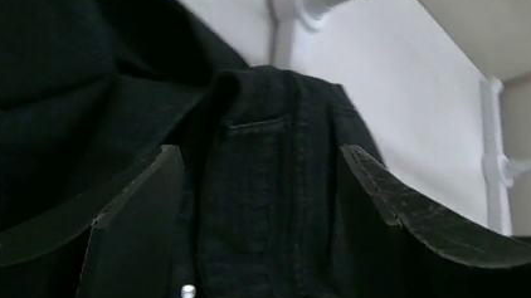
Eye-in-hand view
<question>Which is nearer to bumping into the top border of the picture: the metal button near (x=186, y=292) or the waistband near (x=261, y=219)?
(A) the metal button
(B) the waistband</question>
<answer>B</answer>
<question>Counting pixel rows from the top of the image, which of the metal button near (x=186, y=292) or the waistband near (x=261, y=219) has the higher row index?
(A) the waistband
(B) the metal button</question>
<answer>B</answer>
